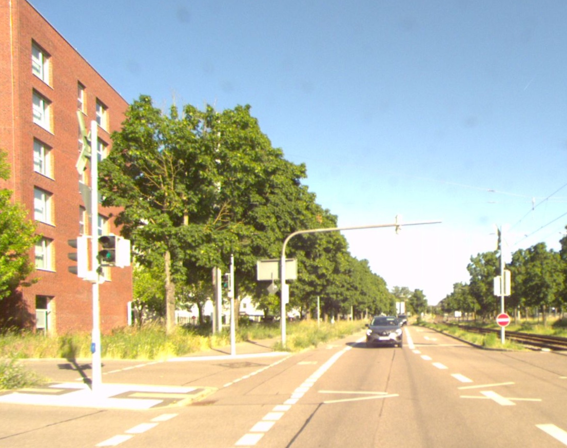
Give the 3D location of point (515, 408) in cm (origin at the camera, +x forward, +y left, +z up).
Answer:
(716, -407, -317)

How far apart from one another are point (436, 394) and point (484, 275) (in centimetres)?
6133

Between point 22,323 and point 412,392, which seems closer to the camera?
point 412,392

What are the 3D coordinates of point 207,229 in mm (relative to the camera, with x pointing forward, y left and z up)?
(20382, 2820, -347)

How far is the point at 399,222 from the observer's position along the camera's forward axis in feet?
67.8

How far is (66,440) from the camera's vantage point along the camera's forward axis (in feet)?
22.7

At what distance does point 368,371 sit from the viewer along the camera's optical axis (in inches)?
520

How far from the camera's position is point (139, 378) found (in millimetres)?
12916

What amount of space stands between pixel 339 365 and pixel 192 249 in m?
8.29

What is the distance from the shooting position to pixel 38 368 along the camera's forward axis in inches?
591

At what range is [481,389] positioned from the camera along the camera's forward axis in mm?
9248

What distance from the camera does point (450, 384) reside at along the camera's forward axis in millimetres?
10099

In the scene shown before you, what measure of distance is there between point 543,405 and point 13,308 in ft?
102

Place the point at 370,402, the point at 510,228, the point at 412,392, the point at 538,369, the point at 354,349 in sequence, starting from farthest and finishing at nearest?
the point at 354,349, the point at 510,228, the point at 538,369, the point at 412,392, the point at 370,402

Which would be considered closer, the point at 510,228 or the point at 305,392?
the point at 305,392

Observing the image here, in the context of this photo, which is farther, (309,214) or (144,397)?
(309,214)

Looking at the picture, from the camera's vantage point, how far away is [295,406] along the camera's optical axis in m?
8.59

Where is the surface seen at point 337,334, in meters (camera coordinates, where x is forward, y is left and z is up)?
(30.15, -3.69, -7.27)

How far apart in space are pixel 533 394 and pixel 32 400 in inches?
395

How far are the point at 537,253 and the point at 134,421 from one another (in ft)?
139

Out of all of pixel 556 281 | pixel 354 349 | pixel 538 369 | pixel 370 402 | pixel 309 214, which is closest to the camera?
pixel 370 402

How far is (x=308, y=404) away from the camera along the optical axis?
28.9 feet

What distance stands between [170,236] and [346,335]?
1506 cm
